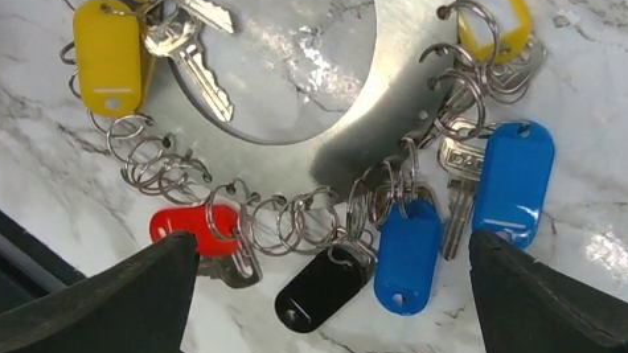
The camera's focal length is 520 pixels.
Prompt: If the photo is revealed on screen with a downward wipe, which of the black tag at [335, 276] or the yellow tag at [114, 72] shows up first?
1: the black tag 2: the yellow tag
Response: 2: the yellow tag

Prompt: Measuring the blue key at [520, 150]'s sideways offset from the gripper along the camera's left-to-right axis, is it negative or positive?
1: positive 2: negative
Response: 1: positive

Prompt: If this shot were printed on clear film and looked at from the front, would the black tag at [335, 276] appear on the right or left of the blue key at [520, 150]?
1: left 2: right
Response: 1: left

Prompt: To hold on to the yellow tag at [114, 72] for as long as possible while panning, which way should the camera go, right or left?
1: left 2: right
Response: 1: left

Prompt: If the yellow tag at [114, 72] were moved to the other side of the black tag at [335, 276], which way would it travel in the picture, right or left?
1: right 2: left
Response: 1: right

